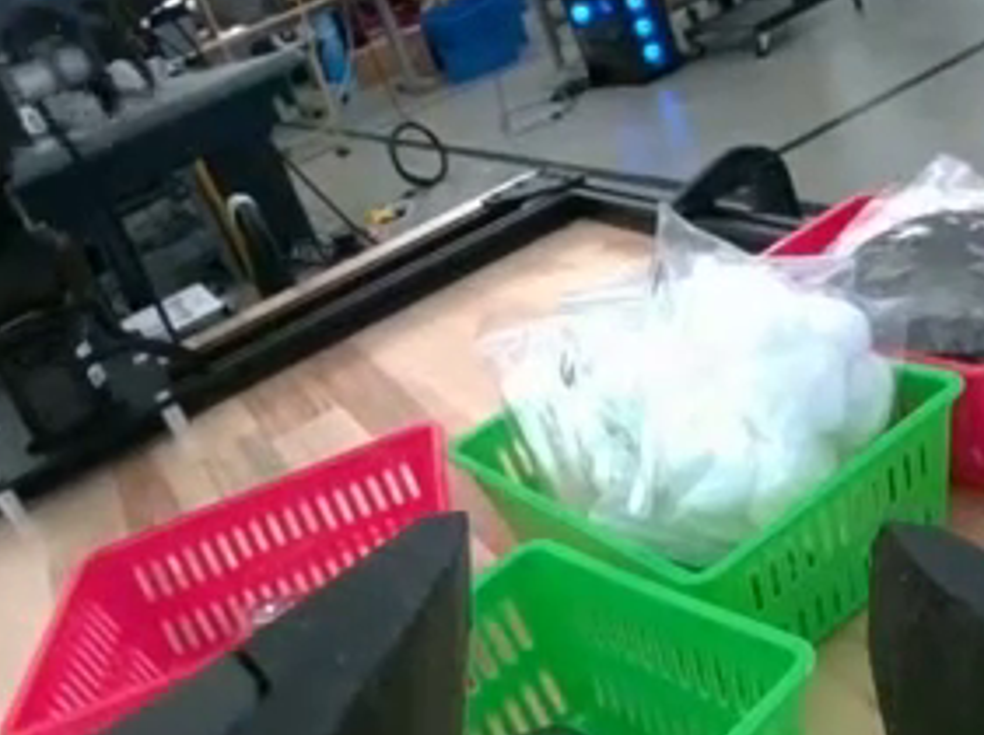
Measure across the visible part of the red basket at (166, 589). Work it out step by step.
True size ≈ 16.7 cm
Edge pixels: (22, 687), (438, 435)
Apparent size = √((438 - 22)² + (687 - 435)²) = 486 px
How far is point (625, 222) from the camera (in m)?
0.762
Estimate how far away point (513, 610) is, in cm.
33.4
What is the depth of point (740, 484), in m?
0.321
